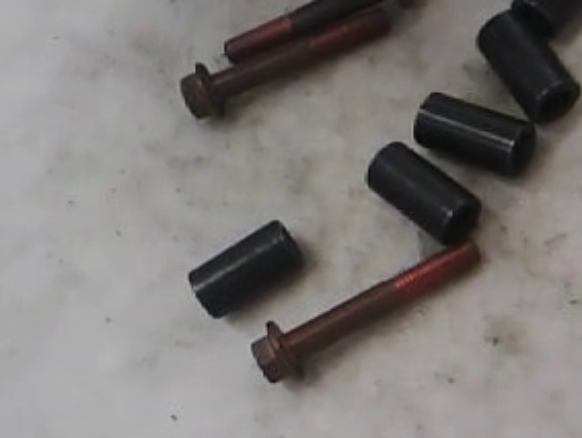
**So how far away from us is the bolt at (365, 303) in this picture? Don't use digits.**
Twelve inches

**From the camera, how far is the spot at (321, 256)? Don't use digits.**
Thirteen inches

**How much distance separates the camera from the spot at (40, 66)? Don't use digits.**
Sixteen inches

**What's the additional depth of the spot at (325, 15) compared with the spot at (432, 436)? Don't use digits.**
Two inches

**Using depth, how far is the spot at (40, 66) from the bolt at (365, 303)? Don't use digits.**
Seven inches

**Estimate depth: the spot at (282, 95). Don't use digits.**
Fourteen inches

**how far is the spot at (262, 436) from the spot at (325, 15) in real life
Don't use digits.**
Six inches

